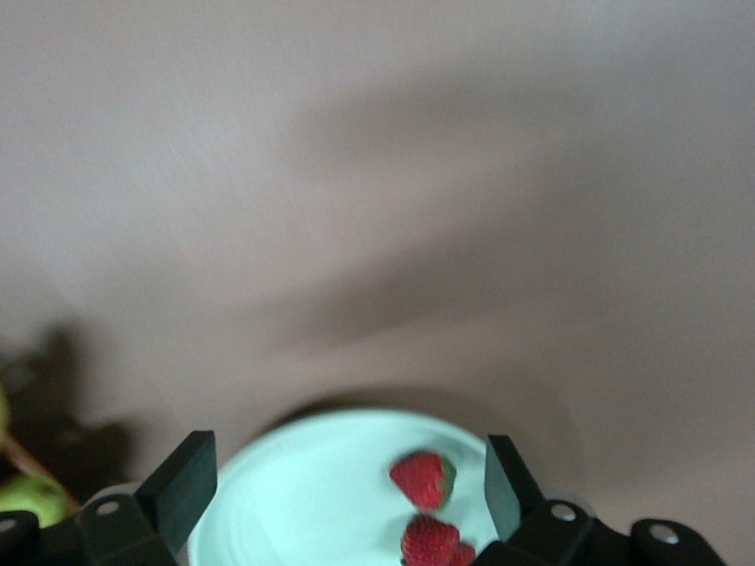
Does aligning the hand with the plate at pixel column 320, row 497 involve moving right? -> no
Can you confirm the berries at pixel column 424, row 479 lies to the right of the end effector? -> yes
Project the fingertip-to-berries at pixel column 424, row 479 vector onto the approach axis: how long is it? -> approx. 9.1 centimetres
For alignment with the plate at pixel column 320, row 497, how much vertical motion in the tool frame does the gripper need? -> 7.4 centimetres down
